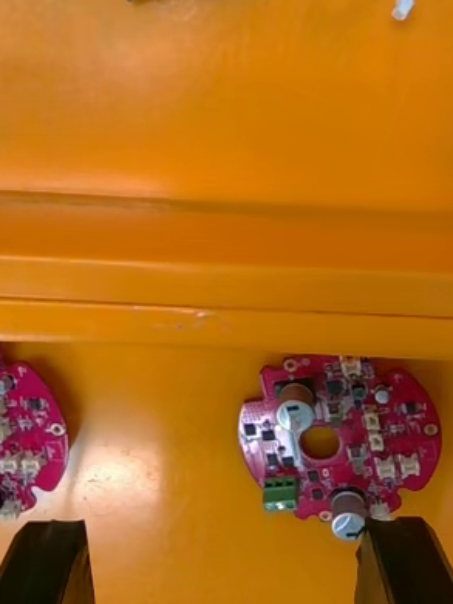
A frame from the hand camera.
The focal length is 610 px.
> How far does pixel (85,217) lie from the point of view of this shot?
Approximately 23.0 centimetres.
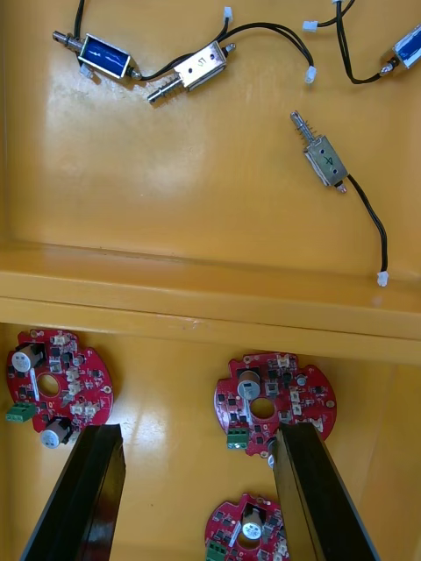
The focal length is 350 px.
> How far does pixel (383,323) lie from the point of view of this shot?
Approximately 18.7 centimetres.
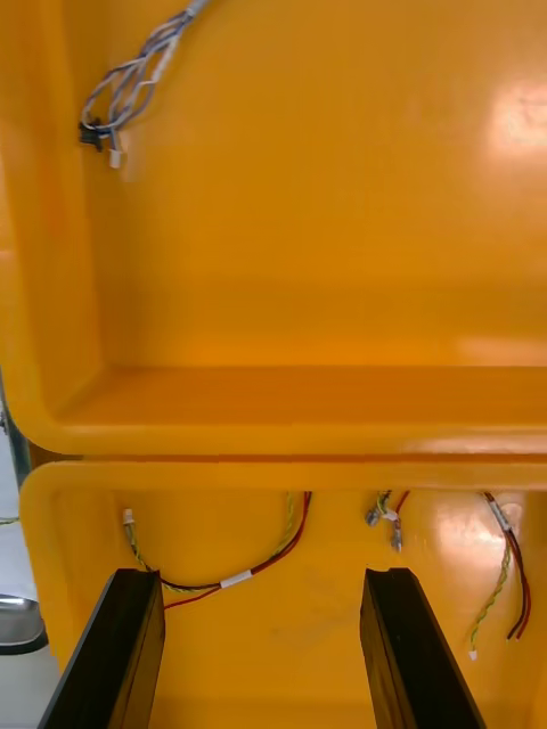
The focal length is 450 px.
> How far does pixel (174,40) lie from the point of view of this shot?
Approximately 20.1 centimetres.
